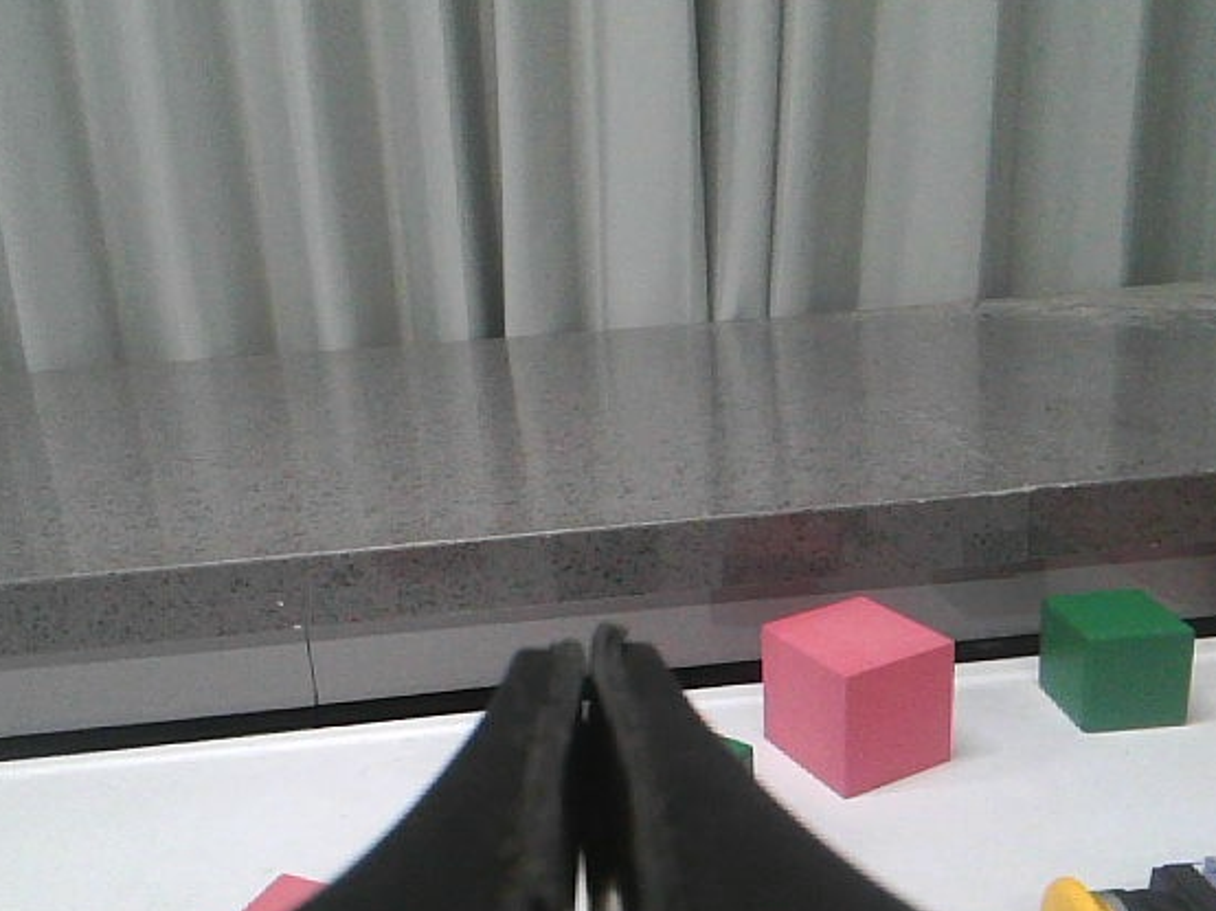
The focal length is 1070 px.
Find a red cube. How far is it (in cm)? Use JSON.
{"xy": [857, 675], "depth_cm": 45.2}
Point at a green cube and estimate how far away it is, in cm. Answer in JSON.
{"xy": [1116, 653], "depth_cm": 49.0}
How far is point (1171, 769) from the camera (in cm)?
47.1
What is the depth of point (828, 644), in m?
0.478
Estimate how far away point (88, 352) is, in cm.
113.5
